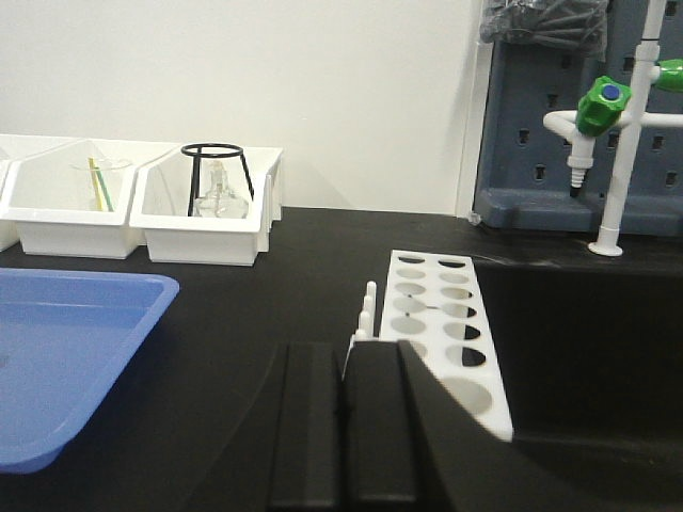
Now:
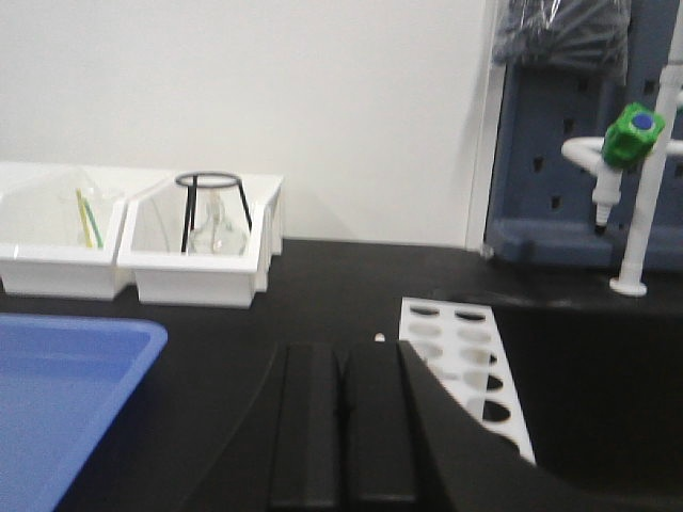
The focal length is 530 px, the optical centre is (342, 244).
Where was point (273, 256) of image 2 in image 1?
[274, 221]
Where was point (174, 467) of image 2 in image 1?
[189, 392]
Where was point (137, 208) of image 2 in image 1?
[146, 175]
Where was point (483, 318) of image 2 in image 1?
[464, 266]
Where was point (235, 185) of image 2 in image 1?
[237, 154]
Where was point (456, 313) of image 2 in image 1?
[439, 261]
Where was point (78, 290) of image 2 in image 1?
[93, 251]
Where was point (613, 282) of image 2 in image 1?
[591, 244]
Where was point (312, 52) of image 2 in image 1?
[309, 29]
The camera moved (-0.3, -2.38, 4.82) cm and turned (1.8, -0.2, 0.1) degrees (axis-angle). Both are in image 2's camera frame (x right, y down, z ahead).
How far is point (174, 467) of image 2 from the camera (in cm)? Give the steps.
Same point in image 1: (189, 392)
Lens distortion: small
With the camera's turn undone = (189, 392) rotated by (-1.8, 0.2, -0.1) degrees = (190, 410)
Shift in y = 410 - 467 = -57 px
Pixels from centre = 410 - 244 = 166 px
Depth = (focal length · move down - pixels from centre · move ahead) / shift = (530 · (-2.38) - 166 · 4.82) / (-57) = (-1261.4 - 800.12) / (-57) = -2061.52 / (-57) = 36.2 cm
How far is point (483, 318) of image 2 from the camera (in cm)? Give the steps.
Same point in image 1: (464, 266)
Lens distortion: small
With the camera's turn undone = (464, 266) rotated by (-1.8, 0.2, -0.1) degrees = (466, 283)
Shift in y = 283 - 318 = -35 px
Pixels from centre = 283 - 244 = 39 px
Depth = (focal length · move down - pixels from centre · move ahead) / shift = (530 · (-2.38) - 39 · 4.82) / (-35) = (-1261.4 - 187.98) / (-35) = -1449.38 / (-35) = 41.4 cm
